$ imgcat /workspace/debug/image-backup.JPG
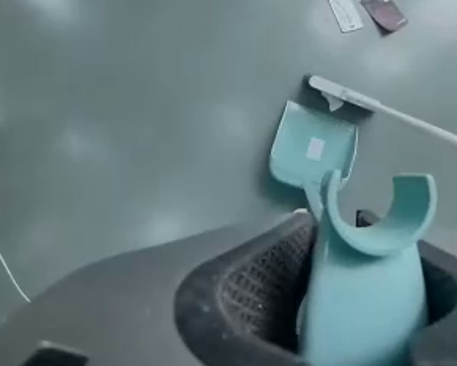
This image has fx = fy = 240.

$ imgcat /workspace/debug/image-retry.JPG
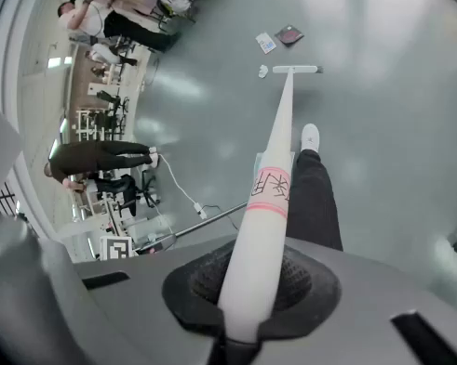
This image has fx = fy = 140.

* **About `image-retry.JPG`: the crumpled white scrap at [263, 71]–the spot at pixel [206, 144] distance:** 821 millimetres.
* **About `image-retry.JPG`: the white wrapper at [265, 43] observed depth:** 716 millimetres.
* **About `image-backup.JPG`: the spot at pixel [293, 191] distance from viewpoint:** 768 millimetres.
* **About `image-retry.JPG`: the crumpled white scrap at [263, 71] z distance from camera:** 791 millimetres.
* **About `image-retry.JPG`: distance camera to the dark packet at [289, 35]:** 591 millimetres.
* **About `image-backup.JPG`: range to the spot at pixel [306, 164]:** 733 millimetres.
